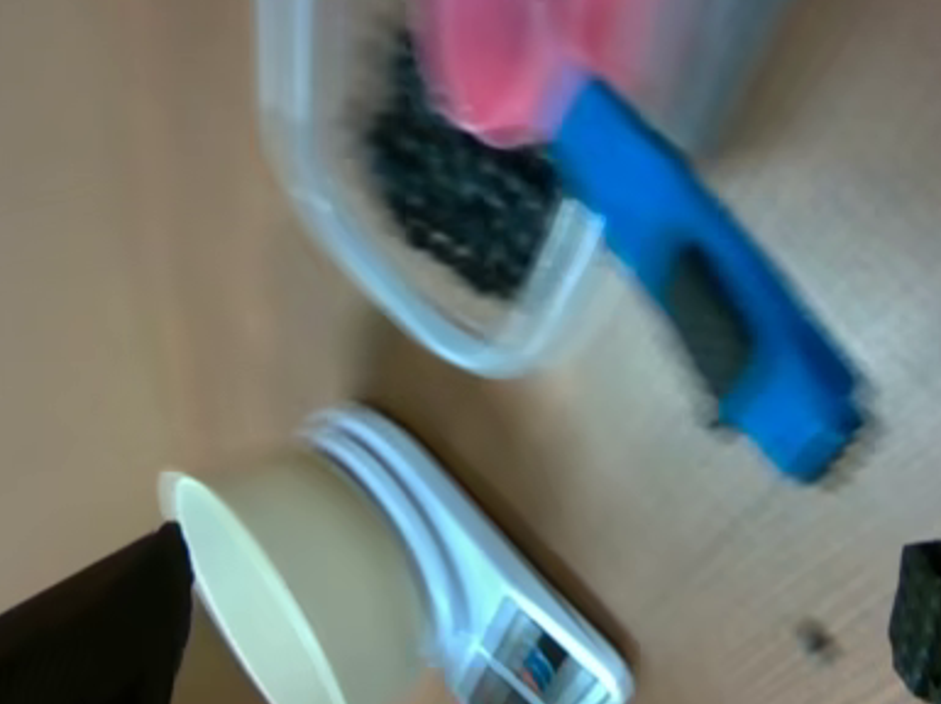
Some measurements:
the pink scoop sideways distance from gripper: Left 13 mm
the white scale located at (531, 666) lateral offset from the fingertips: Left 12 mm
Cam-frame fingertip up/down to face the pink scoop: Up
Cam view up-or-down from the gripper's centerline for the white scale: Down
the white scale depth from viewpoint: 386 mm
tool tip to the pink scoop along axis: 139 mm
